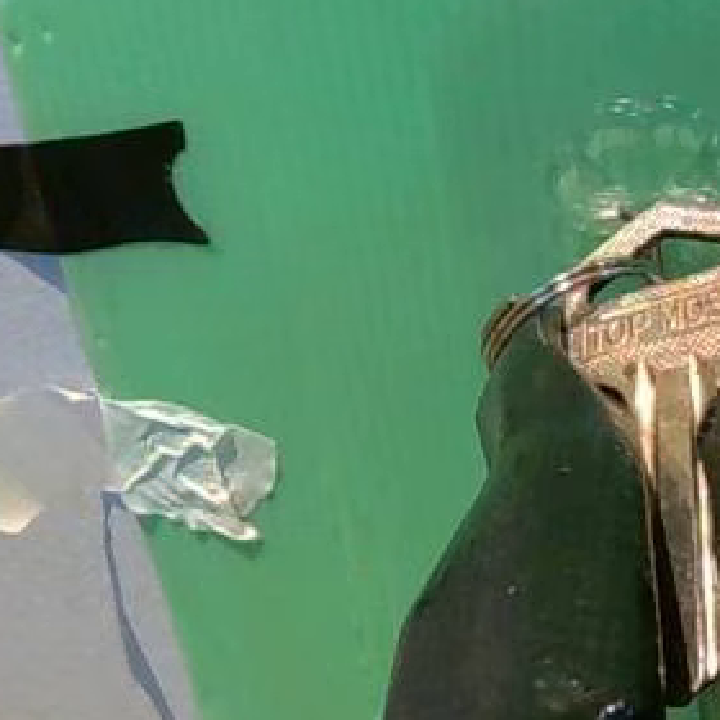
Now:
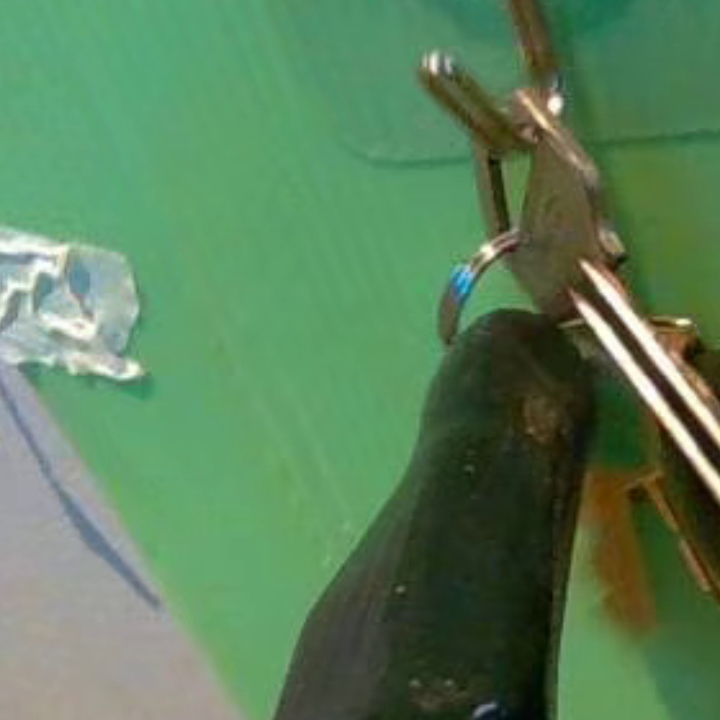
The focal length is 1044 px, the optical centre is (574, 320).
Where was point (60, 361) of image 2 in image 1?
[182, 517]
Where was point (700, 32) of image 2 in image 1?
out of view
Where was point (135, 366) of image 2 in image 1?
[252, 531]
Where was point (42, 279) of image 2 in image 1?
[193, 448]
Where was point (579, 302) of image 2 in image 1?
moved
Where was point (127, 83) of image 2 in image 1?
[324, 316]
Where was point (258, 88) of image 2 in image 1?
[434, 338]
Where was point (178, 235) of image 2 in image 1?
[329, 433]
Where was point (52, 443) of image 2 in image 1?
[140, 585]
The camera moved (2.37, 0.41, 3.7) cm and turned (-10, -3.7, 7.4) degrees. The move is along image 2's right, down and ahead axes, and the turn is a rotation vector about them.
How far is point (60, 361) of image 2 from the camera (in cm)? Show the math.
Match in image 1: (182, 517)
Lens distortion: small
With the camera's turn undone = (182, 517) rotated by (10, 3.7, -7.4) degrees = (280, 373)
Parallax in x = 280 − 60 = 220 px
Pixels from centre = 280 − 574 = -294 px
Depth = (focal length × move right − pixels from centre × move ahead) ÷ parallax = (1044 × 2.37 − (-294) × 3.7) ÷ 220 = (2474.28 − (-1087.8)) ÷ 220 = 3562.08 ÷ 220 = 16.2 cm
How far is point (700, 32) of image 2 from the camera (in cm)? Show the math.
Match in image 1: out of view, so can't triangulate
Depth ≈ 9.8 cm
